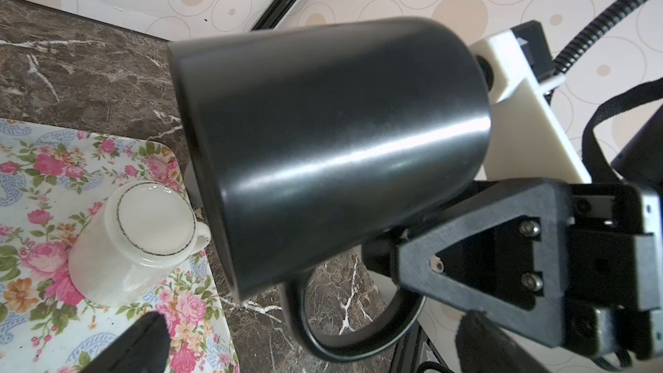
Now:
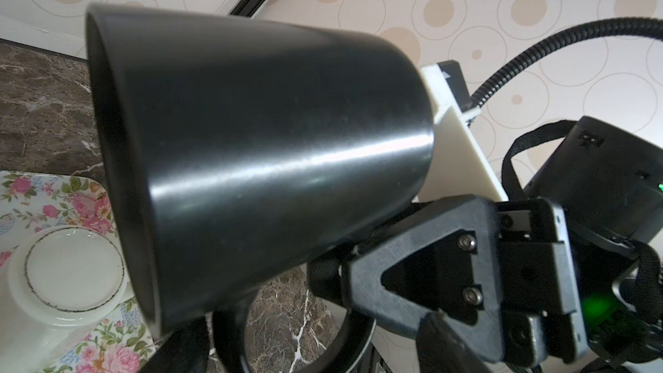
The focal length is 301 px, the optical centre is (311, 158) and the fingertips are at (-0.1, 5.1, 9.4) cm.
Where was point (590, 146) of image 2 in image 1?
out of view
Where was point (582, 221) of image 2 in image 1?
out of view
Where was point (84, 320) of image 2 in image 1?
[163, 263]
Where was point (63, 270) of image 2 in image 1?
[146, 220]
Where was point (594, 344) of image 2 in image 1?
out of view
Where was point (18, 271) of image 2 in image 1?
[112, 216]
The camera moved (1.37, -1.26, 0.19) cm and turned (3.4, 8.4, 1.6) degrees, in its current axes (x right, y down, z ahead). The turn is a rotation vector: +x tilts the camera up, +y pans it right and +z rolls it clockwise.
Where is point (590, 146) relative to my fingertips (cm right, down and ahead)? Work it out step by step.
In image 1: out of view, so can't triangulate
Depth ≈ 17.6 cm
Right of the camera = (x − centre x) × depth ÷ focal length = (590 − 311) × 17.6 ÷ 301 = 16.3 cm
Down from the camera = (y − centre y) × depth ÷ focal length = (146 − 158) × 17.6 ÷ 301 = -0.7 cm
From the fingertips = (right, down, depth) − fingertips = (16.3, -0.7, 17.6) − (-0.1, 5.1, 9.4) = (16.4, -5.8, 8.2) cm
Would the fingertips close on that exact spot? no
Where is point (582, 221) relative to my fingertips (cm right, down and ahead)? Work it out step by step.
In image 1: out of view, so can't triangulate
Depth ≈ 17.8 cm
Right of the camera ≈ 16.1 cm
Down from the camera ≈ 3.5 cm
From the fingertips = (right, down, depth) − fingertips = (16.1, 3.5, 17.8) − (-0.1, 5.1, 9.4) = (16.2, -1.6, 8.4) cm
Would the fingertips close on that exact spot? no
